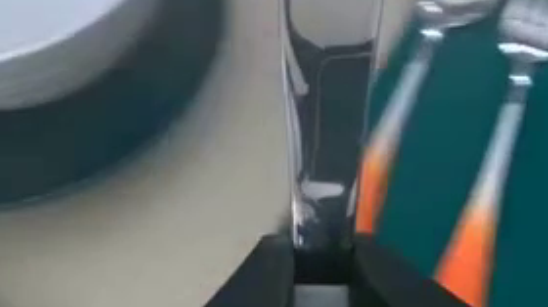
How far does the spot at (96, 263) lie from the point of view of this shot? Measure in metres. 0.248
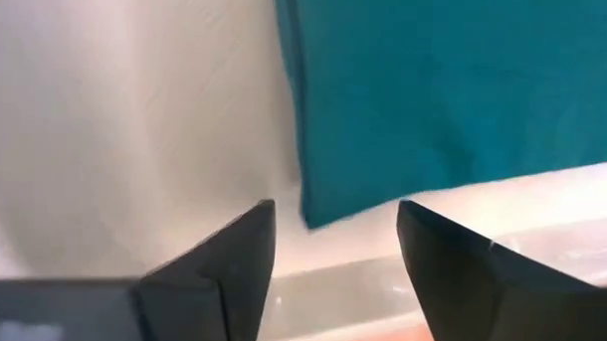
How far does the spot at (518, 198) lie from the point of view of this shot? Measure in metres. 0.146
